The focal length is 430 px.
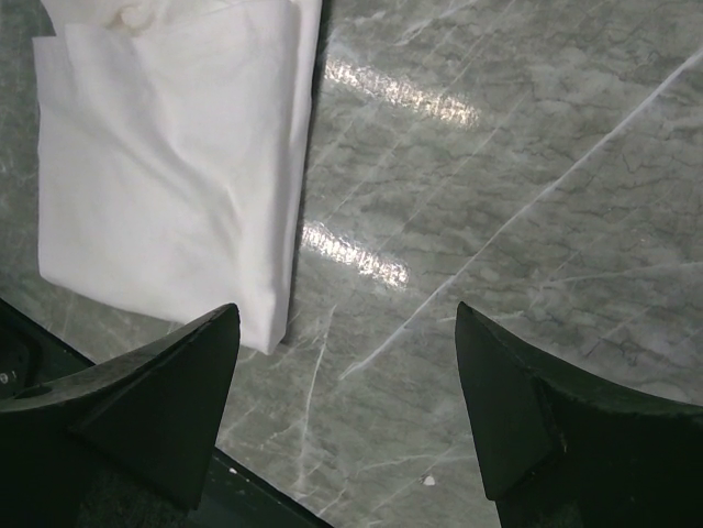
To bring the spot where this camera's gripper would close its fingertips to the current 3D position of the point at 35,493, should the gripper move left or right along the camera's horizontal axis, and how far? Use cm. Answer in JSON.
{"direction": "left", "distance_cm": 4.0}

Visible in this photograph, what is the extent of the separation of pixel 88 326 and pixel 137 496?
0.329 m

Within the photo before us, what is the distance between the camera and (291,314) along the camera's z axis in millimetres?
283

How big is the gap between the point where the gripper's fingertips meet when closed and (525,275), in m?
0.122

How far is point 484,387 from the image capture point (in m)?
0.110

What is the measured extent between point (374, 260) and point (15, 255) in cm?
33.4

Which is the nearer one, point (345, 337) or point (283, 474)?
point (345, 337)

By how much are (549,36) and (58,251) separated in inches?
13.79

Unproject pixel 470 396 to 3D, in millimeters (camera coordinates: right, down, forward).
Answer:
(32, 39, 124)

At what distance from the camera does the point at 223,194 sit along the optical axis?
266 mm

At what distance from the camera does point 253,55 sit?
0.786 ft

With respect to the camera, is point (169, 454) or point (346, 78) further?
point (346, 78)

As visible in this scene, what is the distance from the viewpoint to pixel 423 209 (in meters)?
0.242

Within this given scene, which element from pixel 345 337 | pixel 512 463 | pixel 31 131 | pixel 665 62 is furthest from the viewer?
pixel 31 131

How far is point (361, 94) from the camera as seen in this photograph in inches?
9.64

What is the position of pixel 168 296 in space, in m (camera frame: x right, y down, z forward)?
(-0.126, 0.023, 0.283)

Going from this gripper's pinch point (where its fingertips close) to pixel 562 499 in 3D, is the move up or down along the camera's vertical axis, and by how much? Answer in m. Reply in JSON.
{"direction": "down", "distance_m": 0.021}

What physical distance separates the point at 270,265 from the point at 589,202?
7.04 inches

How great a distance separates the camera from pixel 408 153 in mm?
241

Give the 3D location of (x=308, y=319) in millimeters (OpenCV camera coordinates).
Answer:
(-33, 37, 279)

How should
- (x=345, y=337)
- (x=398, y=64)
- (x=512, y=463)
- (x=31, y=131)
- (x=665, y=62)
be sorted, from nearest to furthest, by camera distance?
(x=512, y=463) < (x=665, y=62) < (x=398, y=64) < (x=345, y=337) < (x=31, y=131)

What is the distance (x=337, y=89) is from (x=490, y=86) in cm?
8.6

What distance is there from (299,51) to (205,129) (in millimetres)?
72

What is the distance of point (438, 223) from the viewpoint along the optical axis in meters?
0.240

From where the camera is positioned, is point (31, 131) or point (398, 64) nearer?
point (398, 64)

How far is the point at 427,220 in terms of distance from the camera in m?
0.242

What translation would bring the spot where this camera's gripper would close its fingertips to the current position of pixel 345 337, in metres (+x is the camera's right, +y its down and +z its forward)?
(-0.004, 0.029, 0.122)
